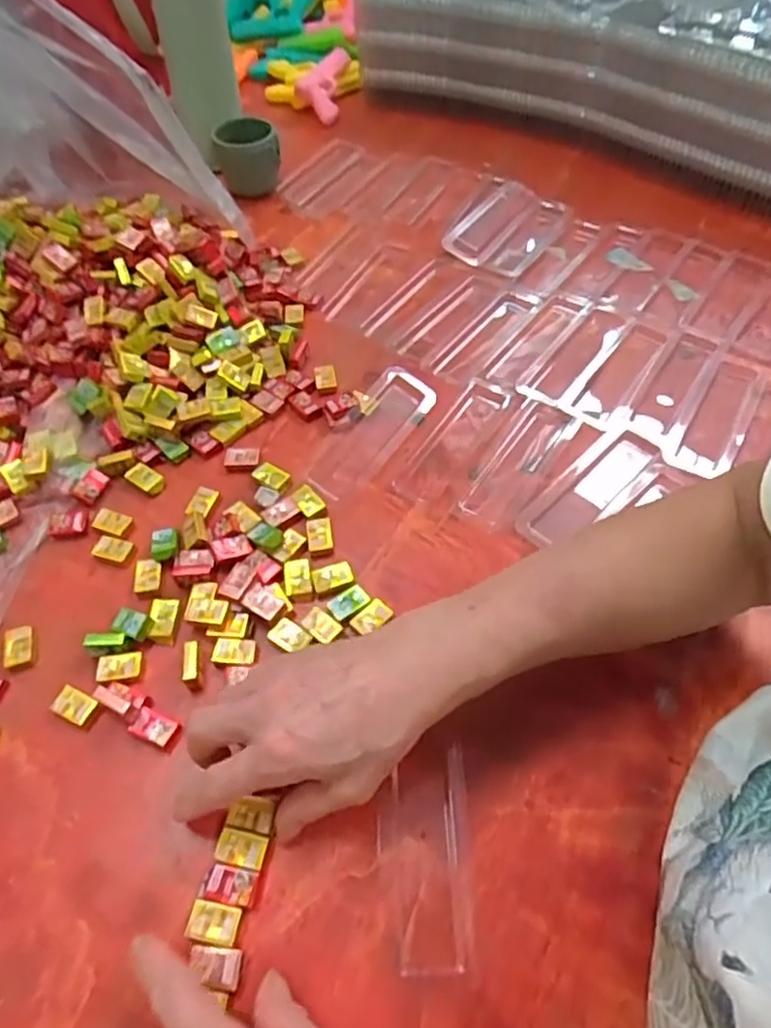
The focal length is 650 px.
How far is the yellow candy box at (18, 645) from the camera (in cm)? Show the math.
Endpoints: (19, 626), (18, 669)
True size: about 2.7 cm
Size in pixels = sqrt((19 - 18)^2 + (669 - 626)^2) = 43 px
Depth = focal length * true size / size in pixels = 650 * 2.7 / 43 = 40.8 cm
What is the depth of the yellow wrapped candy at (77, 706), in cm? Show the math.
Endpoints: (56, 696), (92, 717)
True size: about 2.5 cm
Size in pixels = sqrt((92 - 56)^2 + (717 - 696)^2) = 42 px
Depth = focal length * true size / size in pixels = 650 * 2.5 / 42 = 38.7 cm
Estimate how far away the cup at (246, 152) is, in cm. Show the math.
Endpoints: (246, 116), (246, 198)
True size: about 8.9 cm
Size in pixels = 198 - 116 = 82 px
Depth = focal length * true size / size in pixels = 650 * 8.9 / 82 = 70.5 cm
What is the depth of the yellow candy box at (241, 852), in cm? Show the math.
Endpoints: (216, 843), (265, 855)
True size: about 2.7 cm
Size in pixels = sqrt((265 - 216)^2 + (855 - 843)^2) = 50 px
Depth = focal length * true size / size in pixels = 650 * 2.7 / 50 = 35.1 cm
